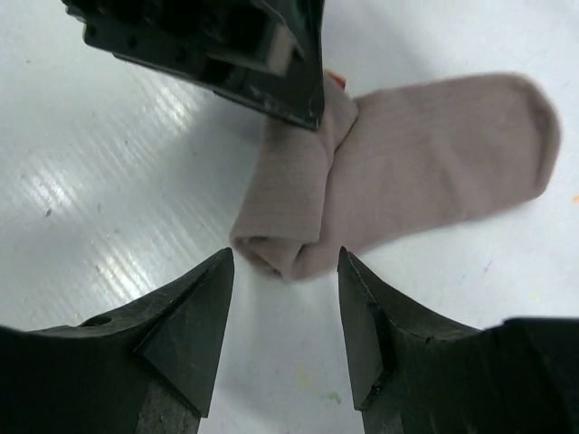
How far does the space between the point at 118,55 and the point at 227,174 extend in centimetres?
9.0

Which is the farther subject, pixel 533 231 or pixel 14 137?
pixel 533 231

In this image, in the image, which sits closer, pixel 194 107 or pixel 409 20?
pixel 194 107

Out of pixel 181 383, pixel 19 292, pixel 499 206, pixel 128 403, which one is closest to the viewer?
pixel 128 403

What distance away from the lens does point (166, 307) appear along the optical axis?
0.086 m

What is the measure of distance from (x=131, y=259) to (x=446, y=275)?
6.57 inches

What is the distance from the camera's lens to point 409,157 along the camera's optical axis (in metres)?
0.196

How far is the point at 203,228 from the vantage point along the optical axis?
183 millimetres

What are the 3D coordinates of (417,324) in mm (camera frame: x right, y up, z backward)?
(25, -23, -74)

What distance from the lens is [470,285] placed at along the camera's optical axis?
198 mm

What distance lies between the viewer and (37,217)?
173 mm

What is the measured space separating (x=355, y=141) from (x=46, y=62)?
0.167 meters

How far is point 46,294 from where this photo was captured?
16.9 centimetres

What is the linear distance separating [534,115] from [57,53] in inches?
10.42

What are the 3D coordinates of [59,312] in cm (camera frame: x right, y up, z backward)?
(-11.4, -4.7, -16.9)

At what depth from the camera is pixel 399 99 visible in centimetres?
20.0

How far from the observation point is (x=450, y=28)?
0.217 meters
